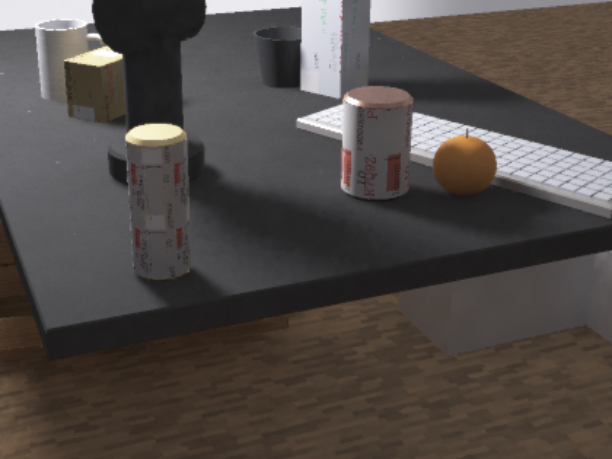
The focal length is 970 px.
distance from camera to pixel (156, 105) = 1052 millimetres
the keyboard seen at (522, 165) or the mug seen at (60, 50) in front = the keyboard
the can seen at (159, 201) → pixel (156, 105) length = 253 millimetres
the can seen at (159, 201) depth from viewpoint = 828 millimetres
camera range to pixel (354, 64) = 1399 millimetres
